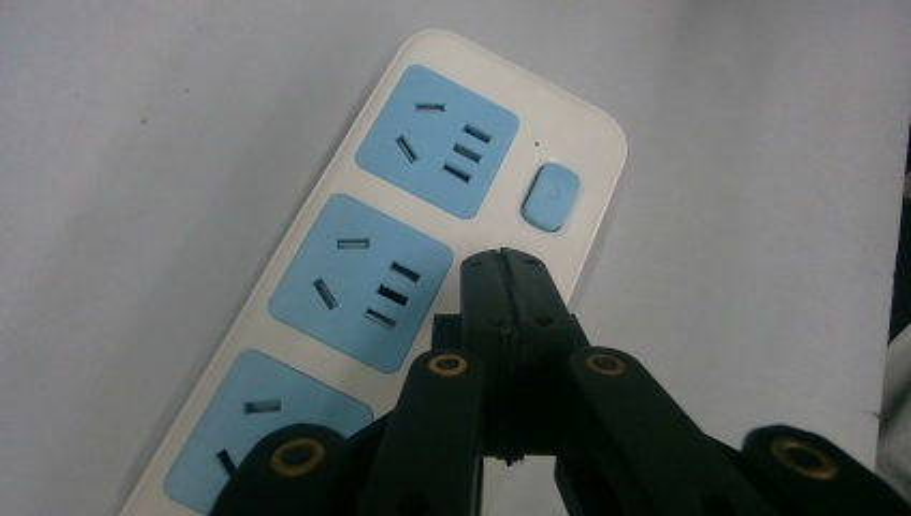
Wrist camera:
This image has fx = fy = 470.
Drawing a vertical divider line midway between the blue button seen at <551, 196> and the power strip, which side of it is the power strip on, left or right?

left

If fog creeps into the image from the top edge, which of the power strip or the blue button seen at <551, 196> is swallowed first?

the blue button

Splitting the picture with one vertical line so the blue button seen at <551, 196> and the power strip land on different sides, which side gets the blue button seen at <551, 196>: right or left?

right

